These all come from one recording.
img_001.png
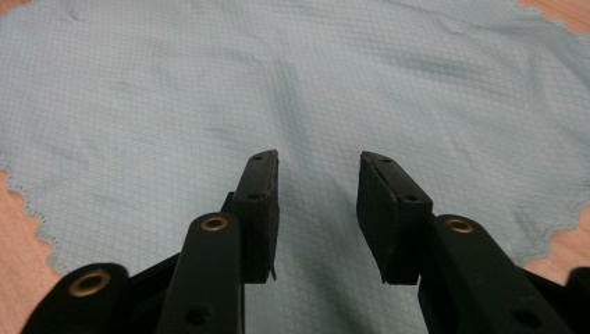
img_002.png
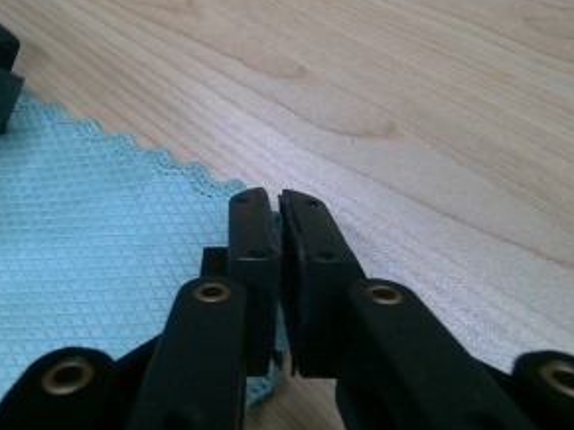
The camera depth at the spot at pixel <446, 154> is 13cm.
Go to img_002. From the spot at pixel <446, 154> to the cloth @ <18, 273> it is 12cm.
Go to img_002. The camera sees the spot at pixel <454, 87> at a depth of 13cm.
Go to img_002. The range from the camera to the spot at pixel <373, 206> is 12cm.
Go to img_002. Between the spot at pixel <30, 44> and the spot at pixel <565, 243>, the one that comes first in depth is the spot at pixel <565, 243>.
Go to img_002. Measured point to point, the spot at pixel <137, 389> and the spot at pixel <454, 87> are 12cm apart.
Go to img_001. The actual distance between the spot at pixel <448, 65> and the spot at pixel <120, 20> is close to 17cm.
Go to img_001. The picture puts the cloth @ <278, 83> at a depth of 14cm.
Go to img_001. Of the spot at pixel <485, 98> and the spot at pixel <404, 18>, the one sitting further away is the spot at pixel <404, 18>.
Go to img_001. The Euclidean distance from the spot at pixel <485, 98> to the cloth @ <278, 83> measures 9cm.
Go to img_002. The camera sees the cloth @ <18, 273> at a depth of 9cm.
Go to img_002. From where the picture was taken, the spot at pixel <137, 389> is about 6cm away.
